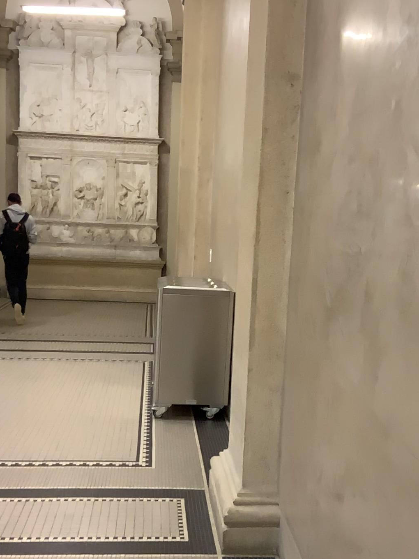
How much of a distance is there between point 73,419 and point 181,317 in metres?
1.06

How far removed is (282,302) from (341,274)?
0.82 m

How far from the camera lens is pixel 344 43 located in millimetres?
2245

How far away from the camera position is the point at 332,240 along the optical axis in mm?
2323

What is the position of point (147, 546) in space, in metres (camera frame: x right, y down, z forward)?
(-0.29, 1.24, 3.01)

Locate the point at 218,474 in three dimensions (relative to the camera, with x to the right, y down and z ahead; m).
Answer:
(0.04, 1.01, 3.38)

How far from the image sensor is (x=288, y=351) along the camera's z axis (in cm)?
302

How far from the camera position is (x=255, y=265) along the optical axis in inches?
118

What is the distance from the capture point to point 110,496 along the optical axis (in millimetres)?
3539

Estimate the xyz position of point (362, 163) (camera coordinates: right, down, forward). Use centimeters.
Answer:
(47, -35, 202)

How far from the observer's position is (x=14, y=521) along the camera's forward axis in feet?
10.5

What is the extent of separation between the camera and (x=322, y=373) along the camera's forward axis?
2.36 m

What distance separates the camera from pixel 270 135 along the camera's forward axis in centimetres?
292

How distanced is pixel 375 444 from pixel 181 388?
10.6ft

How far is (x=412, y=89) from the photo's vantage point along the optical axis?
166 cm

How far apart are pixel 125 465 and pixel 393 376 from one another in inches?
104

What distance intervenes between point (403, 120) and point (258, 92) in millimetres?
1320
